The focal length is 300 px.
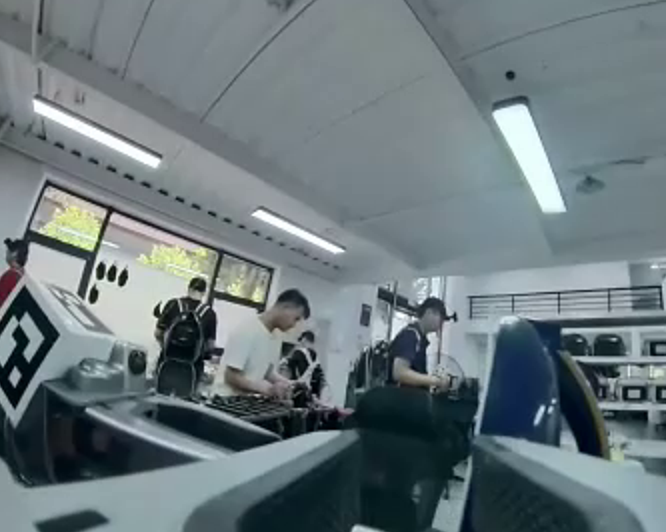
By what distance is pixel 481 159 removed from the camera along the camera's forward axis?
2153 mm

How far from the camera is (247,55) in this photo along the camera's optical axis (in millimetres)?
1789

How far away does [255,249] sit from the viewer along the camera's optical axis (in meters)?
4.904

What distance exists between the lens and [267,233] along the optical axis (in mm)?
4744

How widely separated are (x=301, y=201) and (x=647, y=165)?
3169 mm

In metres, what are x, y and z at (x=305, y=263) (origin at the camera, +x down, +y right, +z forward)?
(-0.053, -0.494, 5.430)

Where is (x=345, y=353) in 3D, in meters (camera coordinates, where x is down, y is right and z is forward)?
(1.528, 0.177, 5.227)

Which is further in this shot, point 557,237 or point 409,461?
point 557,237

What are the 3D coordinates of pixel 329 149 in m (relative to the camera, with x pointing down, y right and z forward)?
(-0.989, -0.058, 2.542)

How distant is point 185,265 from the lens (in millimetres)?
4467

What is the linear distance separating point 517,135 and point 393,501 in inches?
74.38

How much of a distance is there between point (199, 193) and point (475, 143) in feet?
10.687

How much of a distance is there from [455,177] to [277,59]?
1.666 m

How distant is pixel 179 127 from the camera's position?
94.37 inches

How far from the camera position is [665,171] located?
4.722 ft

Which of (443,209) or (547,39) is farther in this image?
(443,209)

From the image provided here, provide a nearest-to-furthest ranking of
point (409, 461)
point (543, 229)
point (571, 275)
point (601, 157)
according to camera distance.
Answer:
point (409, 461) → point (601, 157) → point (543, 229) → point (571, 275)

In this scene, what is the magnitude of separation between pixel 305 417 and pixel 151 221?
3711mm

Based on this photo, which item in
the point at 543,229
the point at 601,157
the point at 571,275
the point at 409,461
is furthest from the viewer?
the point at 571,275

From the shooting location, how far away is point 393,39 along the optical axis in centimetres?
147.3

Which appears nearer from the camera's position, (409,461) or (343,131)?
(409,461)

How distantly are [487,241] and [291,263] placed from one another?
10.565 feet

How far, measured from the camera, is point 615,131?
4.618 ft
